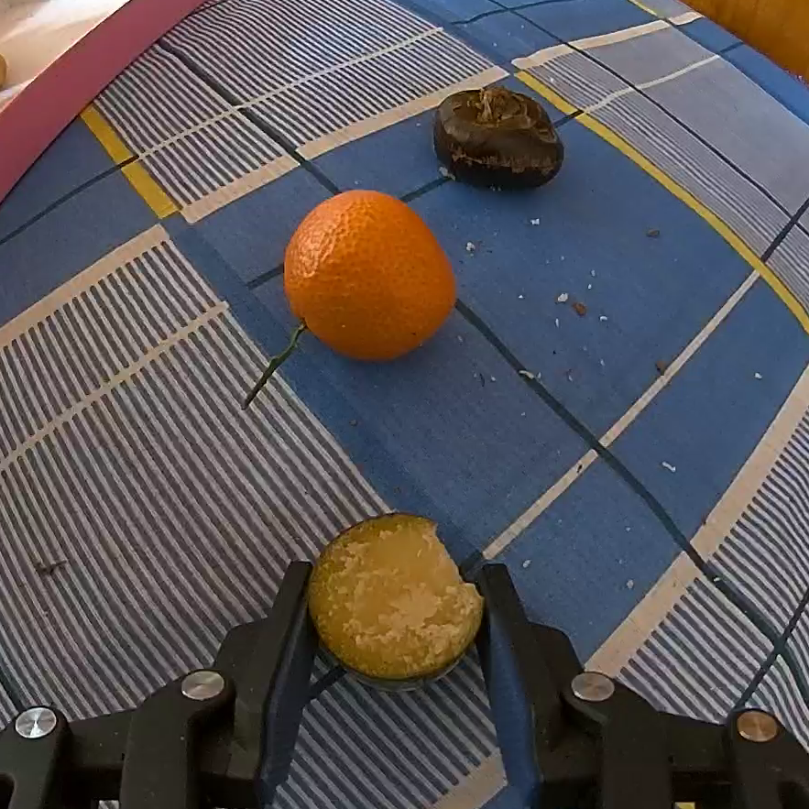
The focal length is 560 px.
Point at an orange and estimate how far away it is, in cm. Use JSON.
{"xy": [369, 278], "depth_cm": 11.9}
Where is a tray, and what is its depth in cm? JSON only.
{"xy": [94, 5], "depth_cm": 21.9}
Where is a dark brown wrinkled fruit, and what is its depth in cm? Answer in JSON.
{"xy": [497, 138], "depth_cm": 15.9}
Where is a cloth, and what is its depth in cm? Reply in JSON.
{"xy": [797, 477], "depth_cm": 14.3}
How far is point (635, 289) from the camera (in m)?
0.17
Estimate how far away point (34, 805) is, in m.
0.05
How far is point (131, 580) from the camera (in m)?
0.12
